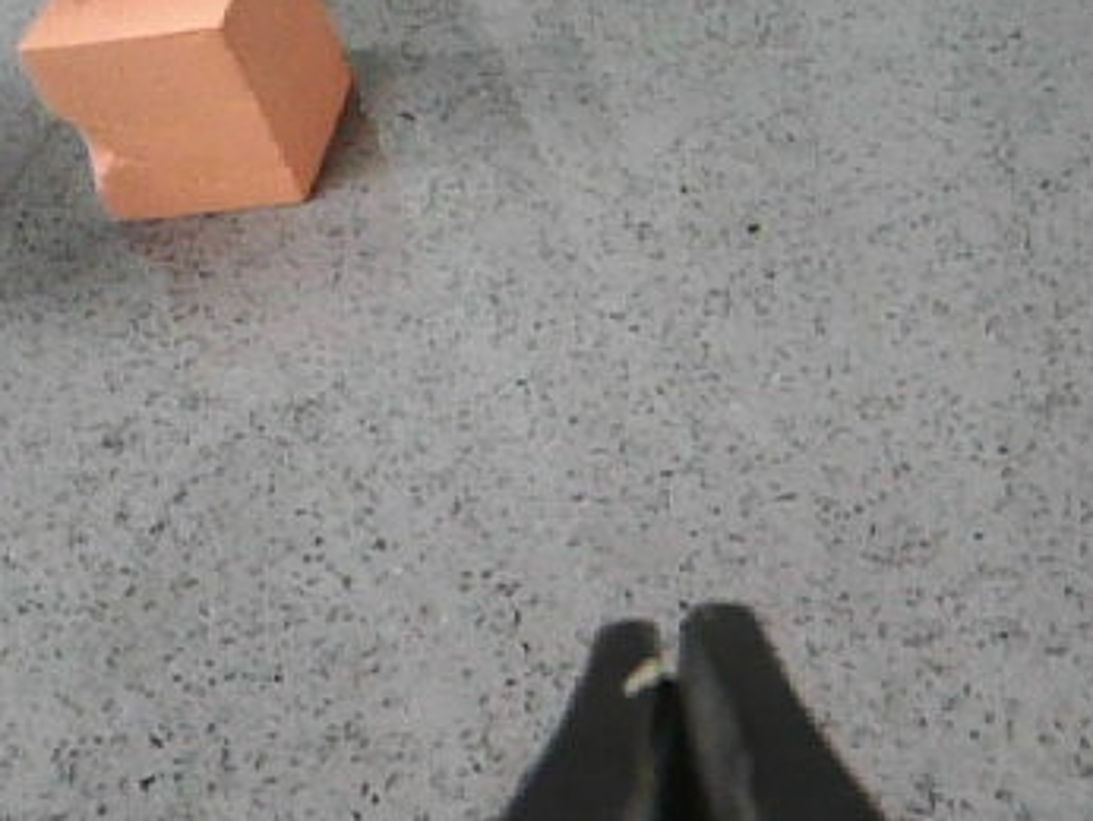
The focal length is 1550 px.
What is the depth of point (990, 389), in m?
0.345
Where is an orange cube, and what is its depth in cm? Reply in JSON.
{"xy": [184, 45], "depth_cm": 40.8}
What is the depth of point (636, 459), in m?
0.350
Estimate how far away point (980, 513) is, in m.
0.321
